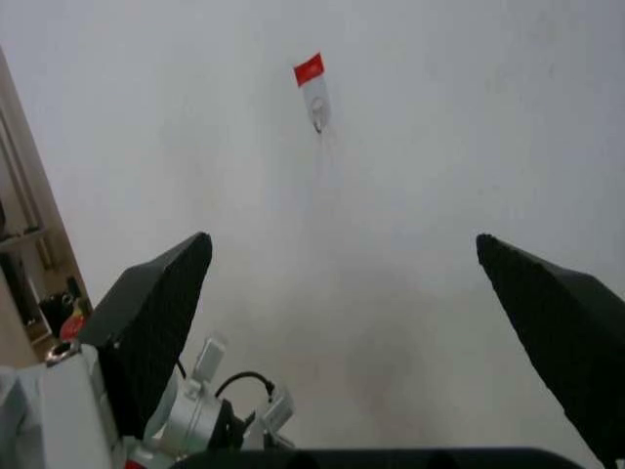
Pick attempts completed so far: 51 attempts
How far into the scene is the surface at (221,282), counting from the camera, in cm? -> approximately 71cm
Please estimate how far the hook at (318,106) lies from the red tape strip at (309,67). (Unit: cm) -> approximately 5cm
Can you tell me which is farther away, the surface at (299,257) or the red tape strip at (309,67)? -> the surface at (299,257)
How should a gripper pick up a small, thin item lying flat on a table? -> Gently, by its edges.
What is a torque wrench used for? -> It is used to tighten bolts or nuts to a set amount of torque.
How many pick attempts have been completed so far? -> 51 pick attempts have been completed so far.
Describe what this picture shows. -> A wide pale surface with a small red and white item on it is seen between two black gripper fingers, with part of a white and silver robot arm at the lower left.
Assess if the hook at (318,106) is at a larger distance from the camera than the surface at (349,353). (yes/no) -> no
